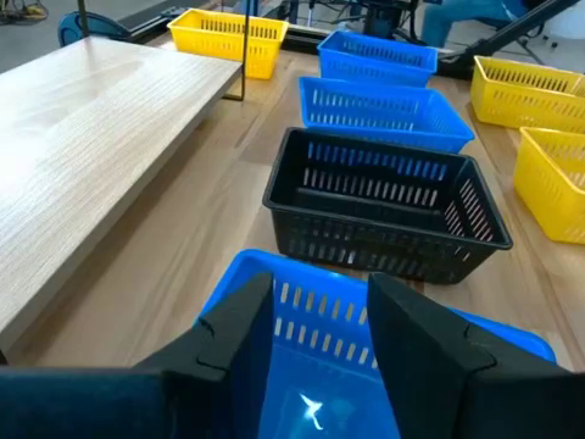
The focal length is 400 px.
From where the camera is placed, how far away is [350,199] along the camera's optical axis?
352 millimetres

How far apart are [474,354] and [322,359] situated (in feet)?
0.565

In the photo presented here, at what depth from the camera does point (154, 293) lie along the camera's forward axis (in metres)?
0.251

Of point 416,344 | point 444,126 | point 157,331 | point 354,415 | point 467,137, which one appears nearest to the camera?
point 416,344

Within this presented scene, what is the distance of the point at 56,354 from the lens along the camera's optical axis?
0.692ft

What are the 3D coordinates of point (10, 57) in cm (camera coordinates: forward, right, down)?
(256.3, -184.5, -105.6)

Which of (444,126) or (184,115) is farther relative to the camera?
(444,126)

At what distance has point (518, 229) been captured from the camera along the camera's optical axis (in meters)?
0.348

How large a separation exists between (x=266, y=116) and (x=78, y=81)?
19.9 cm

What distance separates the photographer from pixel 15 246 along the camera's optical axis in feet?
0.698

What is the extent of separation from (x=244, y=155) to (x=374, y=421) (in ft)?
0.887

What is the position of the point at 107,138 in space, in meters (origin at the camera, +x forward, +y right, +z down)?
(0.309, -0.145, -0.064)

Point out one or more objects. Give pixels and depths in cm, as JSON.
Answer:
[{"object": "blue basket", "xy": [324, 365], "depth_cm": 22.3}]

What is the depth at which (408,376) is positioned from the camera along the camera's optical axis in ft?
0.259

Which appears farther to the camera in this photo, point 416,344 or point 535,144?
point 535,144

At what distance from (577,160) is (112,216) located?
0.426 meters

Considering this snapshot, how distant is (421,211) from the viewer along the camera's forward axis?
34.7 centimetres

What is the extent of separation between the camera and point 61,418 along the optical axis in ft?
0.113
